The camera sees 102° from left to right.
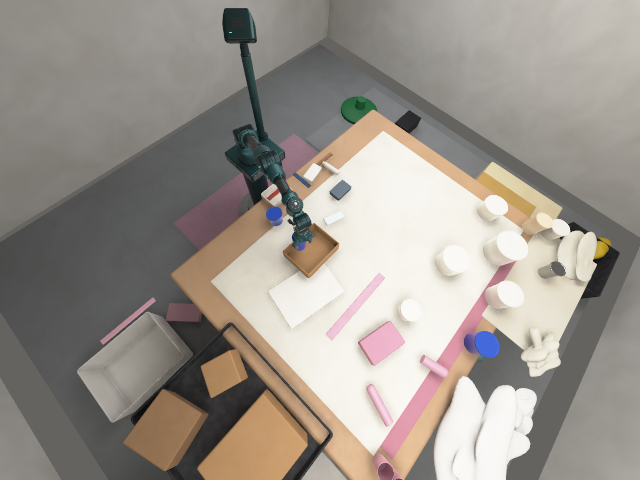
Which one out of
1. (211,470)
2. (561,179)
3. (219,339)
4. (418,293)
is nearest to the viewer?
(211,470)

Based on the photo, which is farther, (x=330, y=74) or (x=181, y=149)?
(x=330, y=74)

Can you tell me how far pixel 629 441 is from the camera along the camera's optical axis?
159.7 cm

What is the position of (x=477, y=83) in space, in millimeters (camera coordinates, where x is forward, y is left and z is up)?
(2766, -1686, 1676)

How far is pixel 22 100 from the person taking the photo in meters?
1.843

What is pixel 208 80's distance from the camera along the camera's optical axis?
2780mm

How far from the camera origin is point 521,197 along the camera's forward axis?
2.378 m

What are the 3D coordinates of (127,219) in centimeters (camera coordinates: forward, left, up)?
(243.1, 181.1, 19.3)

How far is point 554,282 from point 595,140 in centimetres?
177.3

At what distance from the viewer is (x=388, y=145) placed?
79.35 inches

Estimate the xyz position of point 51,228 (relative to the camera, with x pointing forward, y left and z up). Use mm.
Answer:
(2354, 2447, 105)

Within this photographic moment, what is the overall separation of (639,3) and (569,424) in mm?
3041

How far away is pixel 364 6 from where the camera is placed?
303.7 cm

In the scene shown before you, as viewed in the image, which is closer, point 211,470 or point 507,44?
point 211,470

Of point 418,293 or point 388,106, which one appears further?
point 388,106

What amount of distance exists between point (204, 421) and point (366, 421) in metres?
0.814

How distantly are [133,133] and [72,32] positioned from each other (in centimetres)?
86.2

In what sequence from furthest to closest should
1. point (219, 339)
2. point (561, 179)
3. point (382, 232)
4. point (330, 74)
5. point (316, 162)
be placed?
point (330, 74) > point (561, 179) > point (316, 162) > point (382, 232) > point (219, 339)

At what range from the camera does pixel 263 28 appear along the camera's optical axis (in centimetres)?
285.7

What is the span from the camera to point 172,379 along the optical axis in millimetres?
1316

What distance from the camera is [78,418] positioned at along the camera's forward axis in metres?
1.835

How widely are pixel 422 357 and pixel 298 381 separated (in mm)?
690

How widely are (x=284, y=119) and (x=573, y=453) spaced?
3.822 meters
